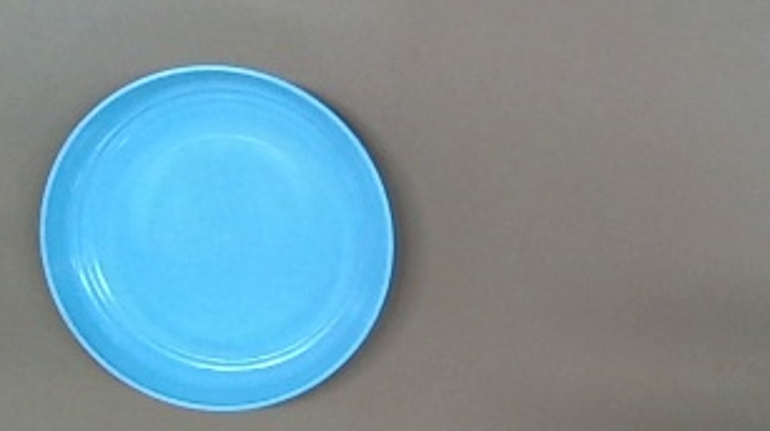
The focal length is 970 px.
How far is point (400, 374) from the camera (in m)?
0.581
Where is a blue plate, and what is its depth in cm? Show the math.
Position in the image: (214, 211)
Edge pixels: (41, 238), (392, 238)
Span in the image = 392 - 41 = 351 px
Physical span ~ 19.8 cm
Distance from the camera = focal length * physical span / span in the image = 970 * 19.8 / 351 = 54.7 cm
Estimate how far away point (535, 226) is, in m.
0.570
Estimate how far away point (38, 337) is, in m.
0.574
